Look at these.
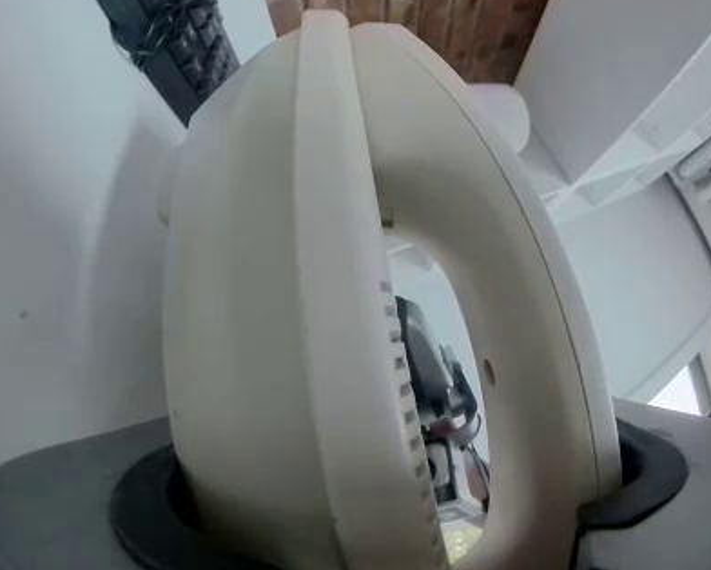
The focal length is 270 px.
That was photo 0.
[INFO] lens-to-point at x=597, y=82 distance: 24.1cm.
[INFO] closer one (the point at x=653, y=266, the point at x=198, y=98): The point at x=198, y=98.
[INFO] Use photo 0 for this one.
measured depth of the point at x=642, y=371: 80.0cm.
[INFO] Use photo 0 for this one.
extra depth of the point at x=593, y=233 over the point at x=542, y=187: 55.1cm.
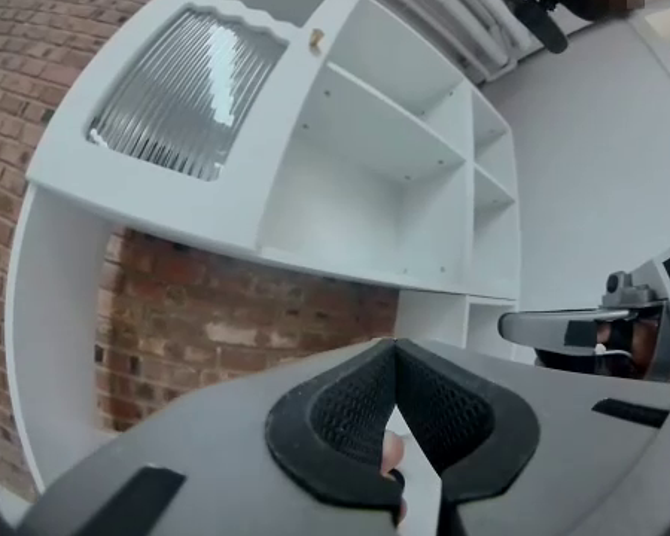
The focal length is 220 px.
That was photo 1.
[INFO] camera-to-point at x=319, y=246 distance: 54.6cm.
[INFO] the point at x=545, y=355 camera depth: 12.9cm.
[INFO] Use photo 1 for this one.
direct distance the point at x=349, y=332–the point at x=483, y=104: 83.5cm.
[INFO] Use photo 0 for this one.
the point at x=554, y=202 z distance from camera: 43.9cm.
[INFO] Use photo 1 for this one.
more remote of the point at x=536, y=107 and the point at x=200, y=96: The point at x=536, y=107.
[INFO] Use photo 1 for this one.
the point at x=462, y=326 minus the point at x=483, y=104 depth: -7.7cm.
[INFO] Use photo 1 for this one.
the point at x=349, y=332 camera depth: 65.2cm.
